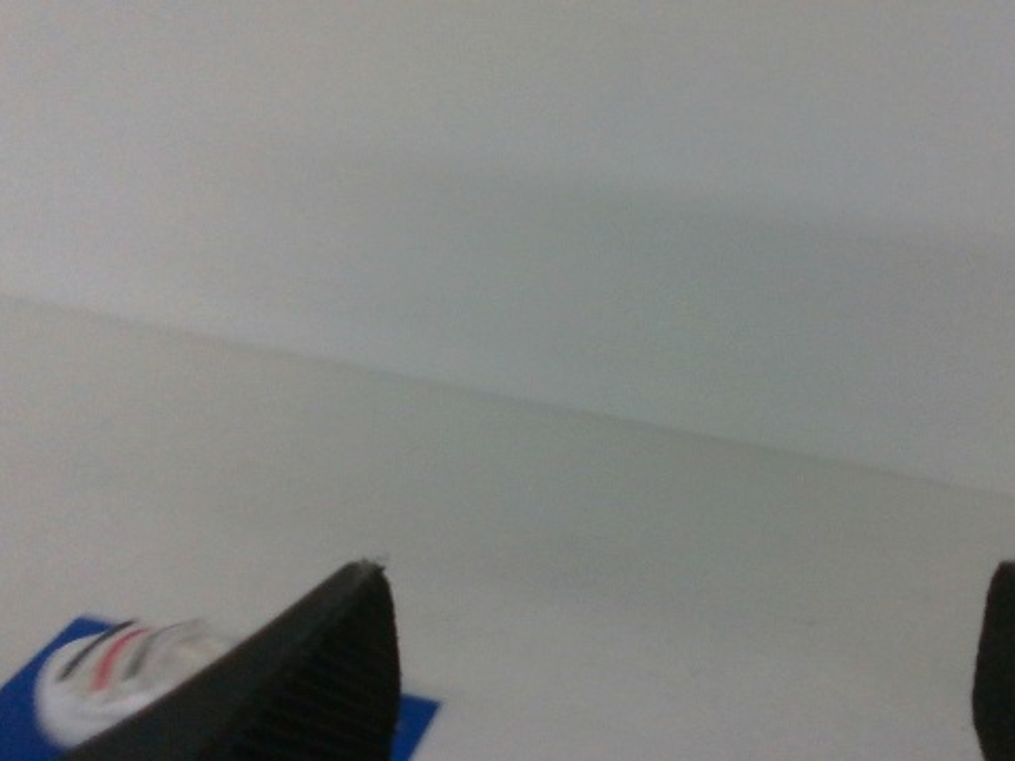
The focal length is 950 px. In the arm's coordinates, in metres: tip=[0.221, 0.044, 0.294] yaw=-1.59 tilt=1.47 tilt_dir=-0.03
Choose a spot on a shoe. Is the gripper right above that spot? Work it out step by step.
Shoe: at (121, 666)
Going straight down, the gripper lands: below the picture
Offset right in the picture ≈ -0.223 m
Offset up in the picture ≈ 0.232 m
Picture right, in the arm's axes = (cos(yaw), sin(yaw)) = (cos(-1.59), sin(-1.59)) = (-0.019, -1.000)
Picture up, in the arm's axes = (-sin(yaw), cos(yaw)) = (1.000, -0.019)
Move = offset right · picture right + offset up · picture up = -0.223 · (-0.019, -1.000) + 0.232 · (1.000, -0.019) = (0.236, 0.219) m
Target = tip + move = (0.221, 0.044) + (0.236, 0.219) = (0.457, 0.263) m
Length of the move = √(0.236² + 0.219²) = 0.322 m
Lined up (within 0.02 m)? 0.322 ≥ 0.02, so no
